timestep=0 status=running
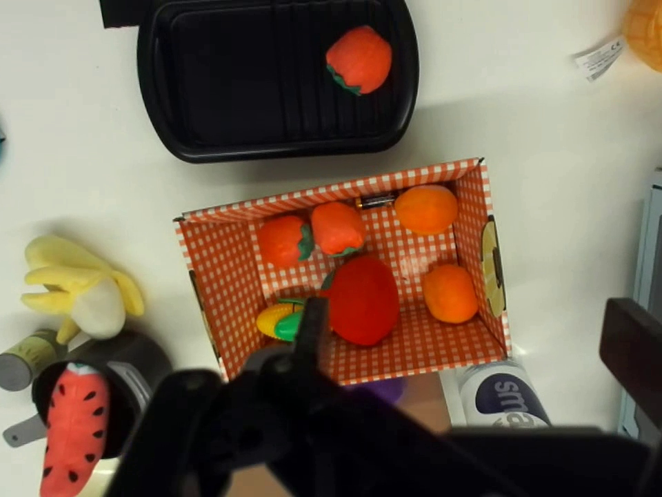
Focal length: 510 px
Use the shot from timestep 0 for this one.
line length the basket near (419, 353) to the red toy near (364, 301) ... 7.1 centimetres
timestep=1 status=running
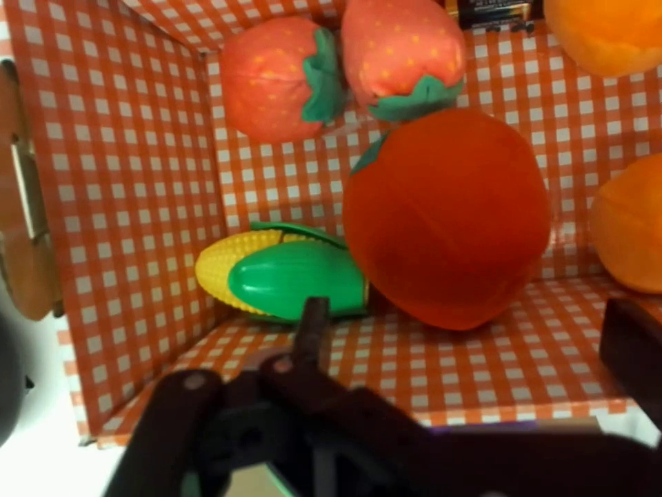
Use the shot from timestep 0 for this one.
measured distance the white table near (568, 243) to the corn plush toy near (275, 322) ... 30.8 centimetres
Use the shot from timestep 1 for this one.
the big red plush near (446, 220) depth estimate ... 17.0 centimetres
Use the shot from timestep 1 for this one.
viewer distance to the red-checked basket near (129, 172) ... 20.1 centimetres
